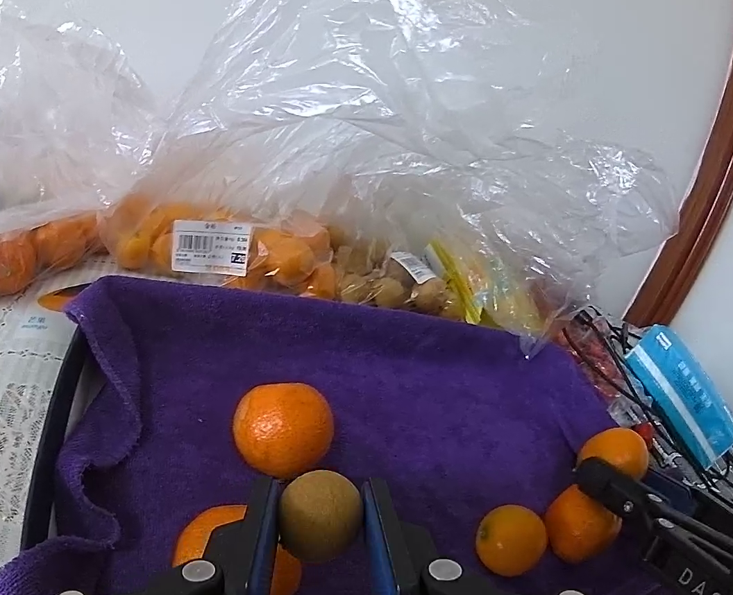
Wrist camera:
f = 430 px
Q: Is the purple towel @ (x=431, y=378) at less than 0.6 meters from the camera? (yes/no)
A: Yes
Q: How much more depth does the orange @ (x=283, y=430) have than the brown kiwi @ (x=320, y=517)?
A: Approx. 0.060 meters
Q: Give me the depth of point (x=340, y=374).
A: Approx. 0.250 meters
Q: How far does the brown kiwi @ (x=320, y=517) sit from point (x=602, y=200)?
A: Approx. 0.183 meters
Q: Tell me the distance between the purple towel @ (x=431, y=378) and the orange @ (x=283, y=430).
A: Approx. 0.147 meters
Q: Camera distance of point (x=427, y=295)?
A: Approx. 0.332 meters
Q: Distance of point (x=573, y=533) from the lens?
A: Approx. 0.175 meters
